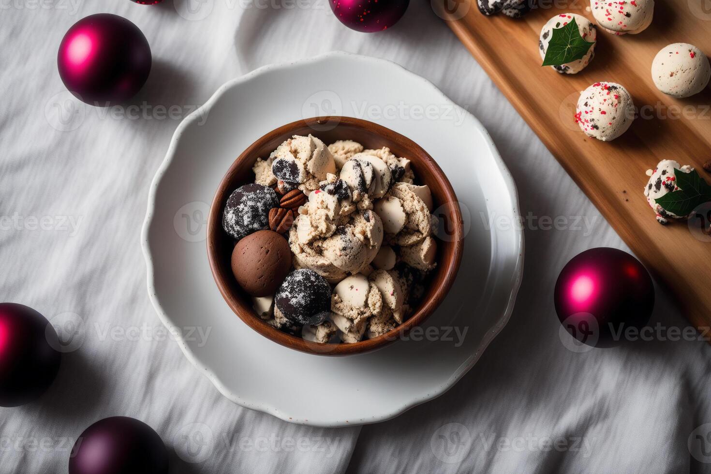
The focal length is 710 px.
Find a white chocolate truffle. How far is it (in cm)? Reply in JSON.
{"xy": [663, 187], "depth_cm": 45.8}
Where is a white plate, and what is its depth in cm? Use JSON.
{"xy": [276, 362], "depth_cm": 45.2}
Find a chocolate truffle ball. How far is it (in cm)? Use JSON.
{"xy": [261, 262], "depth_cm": 39.9}
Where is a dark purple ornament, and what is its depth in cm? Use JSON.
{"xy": [603, 295], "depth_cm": 43.8}
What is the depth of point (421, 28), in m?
0.505
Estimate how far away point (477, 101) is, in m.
0.498
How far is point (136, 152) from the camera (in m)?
0.497
